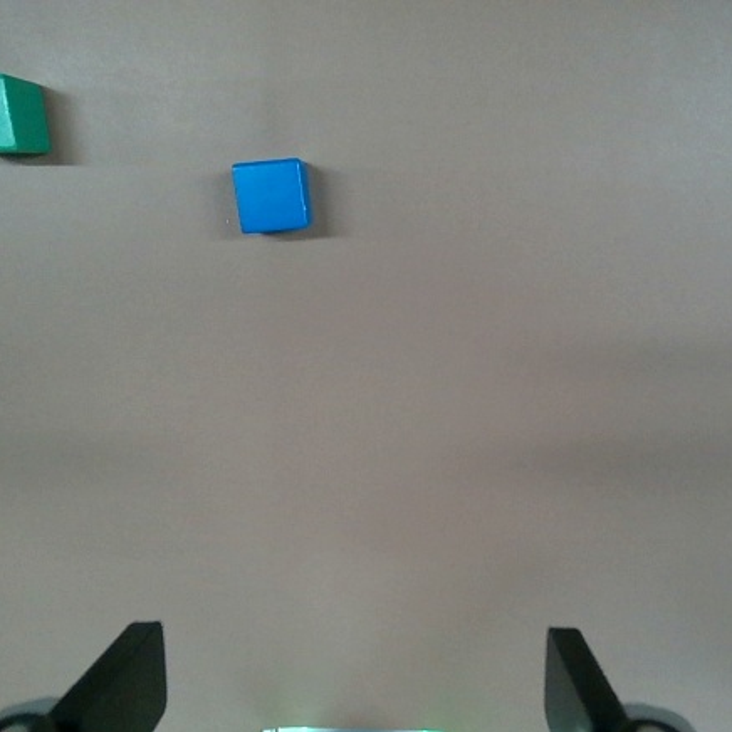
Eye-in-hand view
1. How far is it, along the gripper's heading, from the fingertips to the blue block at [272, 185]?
Approximately 12.8 in.
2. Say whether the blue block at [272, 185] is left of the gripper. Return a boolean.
True
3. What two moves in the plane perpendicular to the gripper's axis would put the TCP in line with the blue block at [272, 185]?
Left: 3.2 in, up: 7.1 in.
